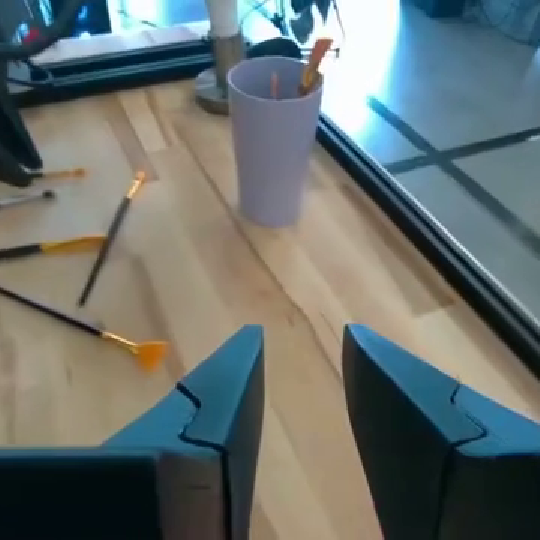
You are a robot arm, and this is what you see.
<question>What move do the gripper fingers need, in their own frame, to reach the lilac plastic cup? Use inches.</question>
<answer>left: 0.2 inches / up: 1.1 inches / forward: 11.3 inches</answer>
